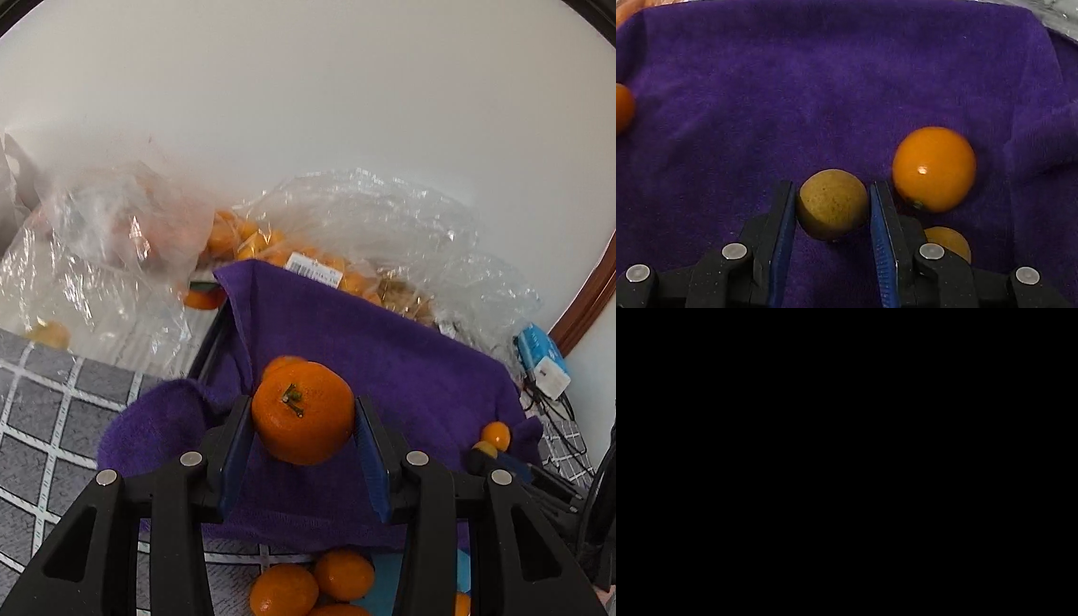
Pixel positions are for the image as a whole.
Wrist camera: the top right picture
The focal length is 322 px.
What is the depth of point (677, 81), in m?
0.217
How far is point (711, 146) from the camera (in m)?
0.169
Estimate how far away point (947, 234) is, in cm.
9.9
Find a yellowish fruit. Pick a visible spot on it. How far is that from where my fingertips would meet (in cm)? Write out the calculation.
Where the fingertips would meet: at (835, 198), depth ≈ 12.9 cm
Yellowish fruit: at (833, 204), depth ≈ 10.6 cm
Forward = object depth - fingertip depth = 10.6 - 12.9 = -2.3 cm
Right of the fingertips ≈ -0.1 cm
Down from the fingertips ≈ -0.4 cm
Straight-line distance = √(forward² + right² + down²) = √((-2.3)² + (-0.1)² + (-0.4)²) = 2.3 cm
